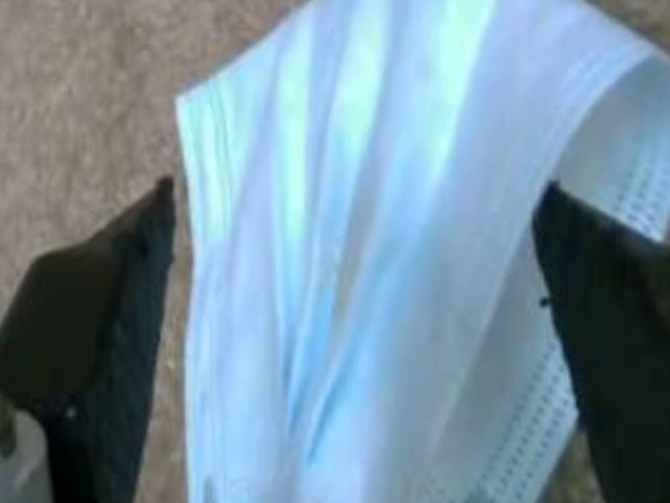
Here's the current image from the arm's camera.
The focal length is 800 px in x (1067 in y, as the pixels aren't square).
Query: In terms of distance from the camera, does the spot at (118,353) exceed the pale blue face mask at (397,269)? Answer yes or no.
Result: no
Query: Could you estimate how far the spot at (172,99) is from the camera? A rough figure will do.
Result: 242 millimeters
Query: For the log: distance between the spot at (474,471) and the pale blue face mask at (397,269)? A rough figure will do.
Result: 32 millimeters
